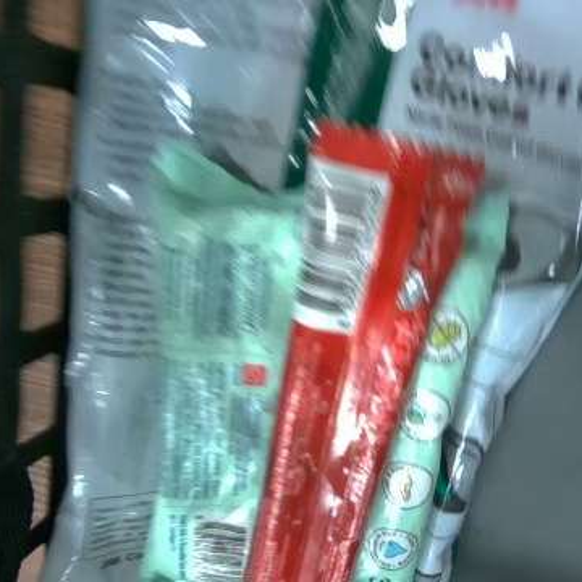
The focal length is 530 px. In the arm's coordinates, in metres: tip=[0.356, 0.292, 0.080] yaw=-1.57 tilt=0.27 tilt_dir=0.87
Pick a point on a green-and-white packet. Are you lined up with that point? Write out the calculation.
Green-and-white packet: at (400, 514)
Going straight down, the gripper lands at: (345, 425)
Error right in the image ≈ 0.012 m
Error up in the image ≈ -0.026 m
Image right, in the arm's axes = (cos(yaw), sin(yaw)) = (cos(-1.57), sin(-1.57)) = (0.001, -1.000)
Image up, in the arm's axes = (-sin(yaw), cos(yaw)) = (1.000, 0.001)
Move = error right × image right + error up × image up = 0.012 × (0.001, -1.000) + (-0.026) × (1.000, 0.001) = (-0.026, -0.012) m
Goal = tip + move = (0.356, 0.292) + (-0.026, -0.012) = (0.330, 0.280) m
Length of the move = √((-0.026)² + (-0.012)²) = 0.029 m
Lined up (within 0.02 m)? 0.029 ≥ 0.02, so no
